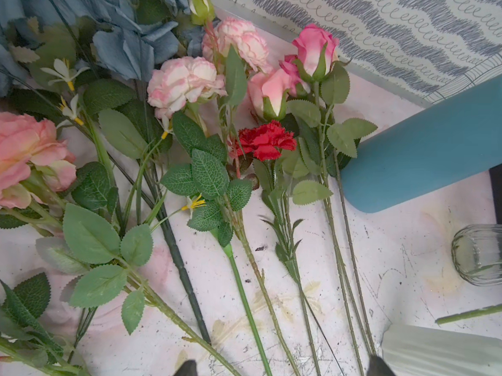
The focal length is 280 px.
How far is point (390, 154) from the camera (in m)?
0.338
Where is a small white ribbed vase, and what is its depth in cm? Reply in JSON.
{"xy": [473, 362], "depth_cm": 29.5}
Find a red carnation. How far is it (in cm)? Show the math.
Location: (265, 139)
Edge pixels: (237, 150), (293, 134)
Size in the image = √((293 − 237)² + (150 − 134)²) = 58 px
Physical size ≈ 6.4 cm
Depth = focal length × physical size ÷ size in the image = 280 × 6.4 ÷ 58 = 30.9 cm
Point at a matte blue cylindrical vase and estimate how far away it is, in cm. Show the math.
Location: (467, 134)
Edge pixels: (423, 110), (455, 181)
Size in the image = √((455 − 423)² + (181 − 110)²) = 78 px
Physical size ≈ 8.0 cm
Depth = focal length × physical size ÷ size in the image = 280 × 8.0 ÷ 78 = 28.7 cm
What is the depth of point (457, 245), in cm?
51.2
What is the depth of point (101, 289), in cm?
22.8
